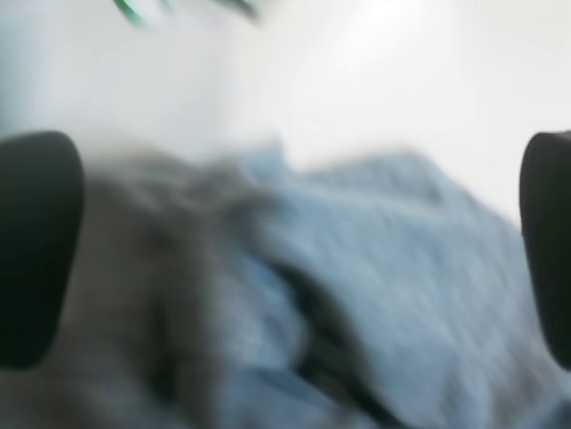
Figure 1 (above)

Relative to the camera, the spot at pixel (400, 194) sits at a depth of 304 millimeters.
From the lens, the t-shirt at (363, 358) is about 248 millimeters away.
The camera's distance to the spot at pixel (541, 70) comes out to 366 millimeters.
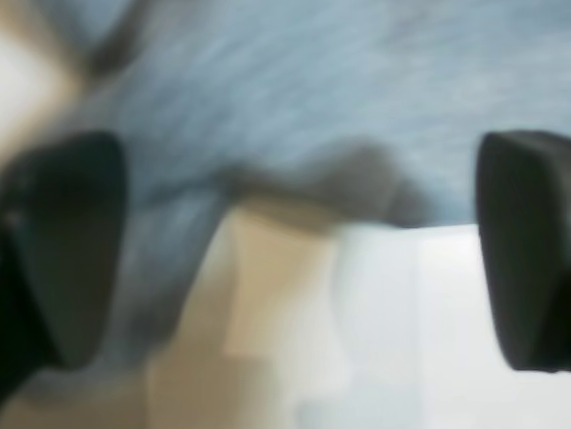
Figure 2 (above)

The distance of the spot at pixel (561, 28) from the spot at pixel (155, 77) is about 96 millimeters.
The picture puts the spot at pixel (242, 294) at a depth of 146 millimeters.
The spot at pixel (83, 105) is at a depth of 137 millimeters.
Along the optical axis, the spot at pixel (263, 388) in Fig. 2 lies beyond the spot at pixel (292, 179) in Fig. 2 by 26 millimeters.
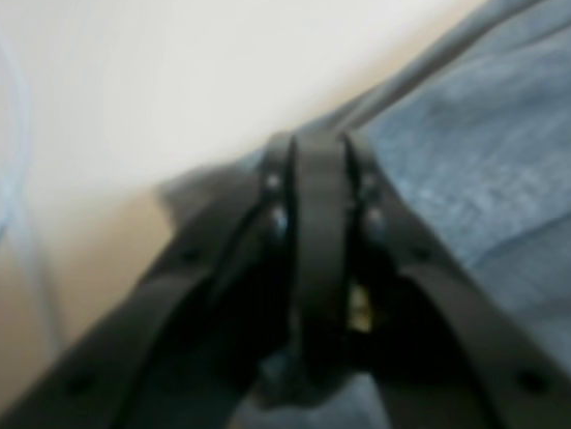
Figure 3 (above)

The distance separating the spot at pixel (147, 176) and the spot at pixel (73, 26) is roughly 65 millimeters.
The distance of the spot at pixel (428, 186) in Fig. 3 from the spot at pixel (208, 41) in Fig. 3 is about 95 millimeters.
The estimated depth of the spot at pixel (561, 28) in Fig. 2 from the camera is 130 millimeters.
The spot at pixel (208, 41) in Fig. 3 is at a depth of 202 millimeters.
